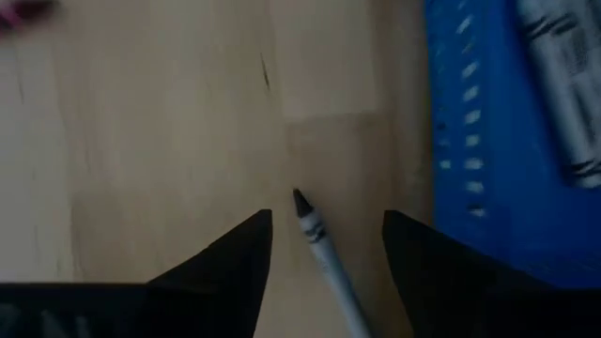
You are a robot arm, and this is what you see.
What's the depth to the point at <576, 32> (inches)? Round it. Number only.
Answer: 5
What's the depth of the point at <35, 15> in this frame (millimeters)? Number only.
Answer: 124
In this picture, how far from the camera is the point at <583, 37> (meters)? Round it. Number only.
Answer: 0.12
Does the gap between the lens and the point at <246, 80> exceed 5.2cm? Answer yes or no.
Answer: yes
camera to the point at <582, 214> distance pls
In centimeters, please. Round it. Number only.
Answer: 13
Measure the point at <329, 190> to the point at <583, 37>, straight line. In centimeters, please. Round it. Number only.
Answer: 12
